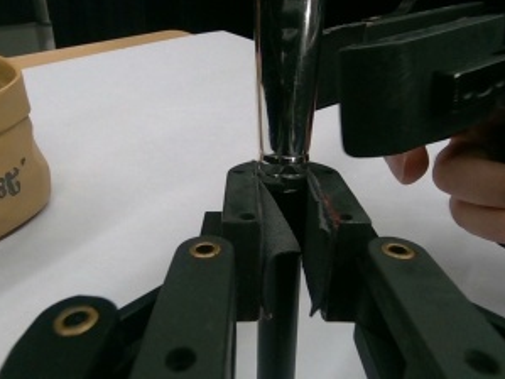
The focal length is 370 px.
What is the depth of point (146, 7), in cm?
138.7
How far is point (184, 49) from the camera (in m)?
0.489
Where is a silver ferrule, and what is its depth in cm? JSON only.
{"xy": [289, 2], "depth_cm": 8.2}
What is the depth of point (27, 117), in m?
0.182
